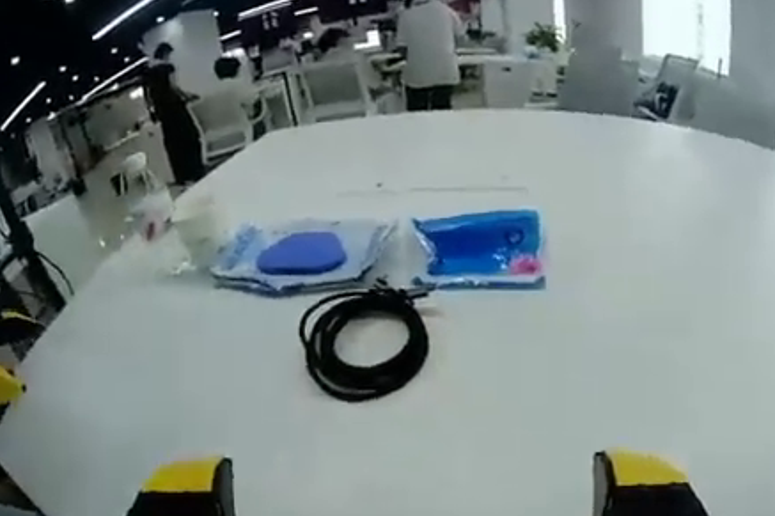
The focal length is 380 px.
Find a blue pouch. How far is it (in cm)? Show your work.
Position in the image: (488, 247)
Edges: (424, 249), (541, 249)
Apparent size = 541 - 424 = 117 px
Physical size ~ 12.0 cm
Distance from the camera = focal length * physical size / apparent size = 380 * 12.0 / 117 = 39.0 cm
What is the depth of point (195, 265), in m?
0.445
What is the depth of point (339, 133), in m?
0.920
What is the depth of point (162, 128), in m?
2.793
